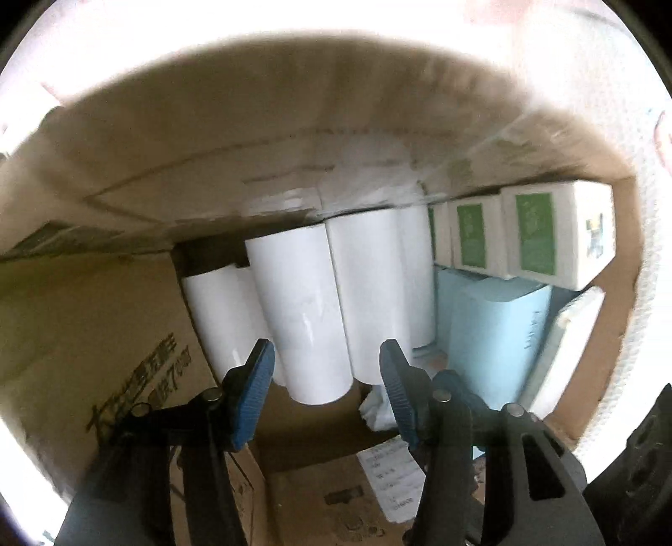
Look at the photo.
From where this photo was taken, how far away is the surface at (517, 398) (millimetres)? approx. 161 millimetres
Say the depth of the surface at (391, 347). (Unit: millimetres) approx. 115 millimetres
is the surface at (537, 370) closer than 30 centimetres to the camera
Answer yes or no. yes
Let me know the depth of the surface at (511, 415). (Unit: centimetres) approx. 6.5 centimetres
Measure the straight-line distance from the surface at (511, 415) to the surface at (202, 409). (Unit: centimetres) approx. 10.9 centimetres
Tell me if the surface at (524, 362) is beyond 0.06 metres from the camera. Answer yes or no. yes
